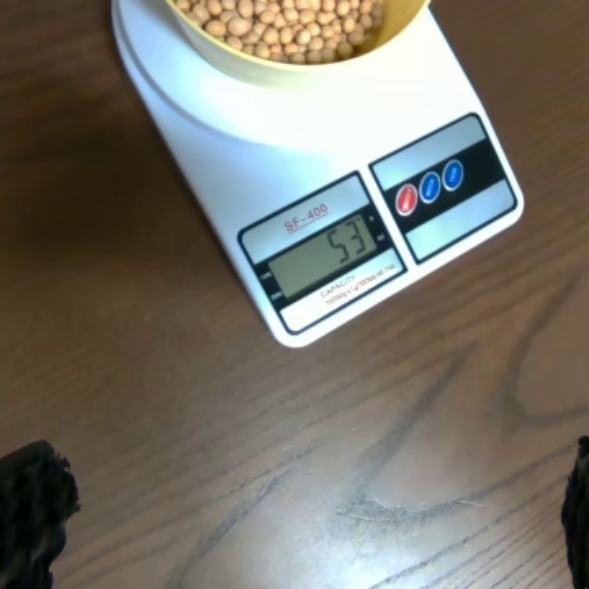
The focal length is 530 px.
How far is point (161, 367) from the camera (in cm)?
25.1
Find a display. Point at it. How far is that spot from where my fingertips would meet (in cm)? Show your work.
Where the fingertips would meet: pixel (319, 483), depth ≈ 9.5 cm
Display: pixel (342, 244), depth ≈ 25.5 cm
Forward = object depth - fingertip depth = 25.5 - 9.5 = 16.0 cm
Right of the fingertips ≈ 1.0 cm
Down from the fingertips ≈ -5.8 cm
Distance = sqrt(forward^2 + right^2 + down^2) = sqrt(16.0^2 + 1.0^2 + (-5.8)^2) = 17.0 cm
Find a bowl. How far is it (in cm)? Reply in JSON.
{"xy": [256, 71], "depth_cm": 20.0}
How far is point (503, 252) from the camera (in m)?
0.29
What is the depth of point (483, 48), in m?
0.30
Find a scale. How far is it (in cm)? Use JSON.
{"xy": [354, 182], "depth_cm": 25.5}
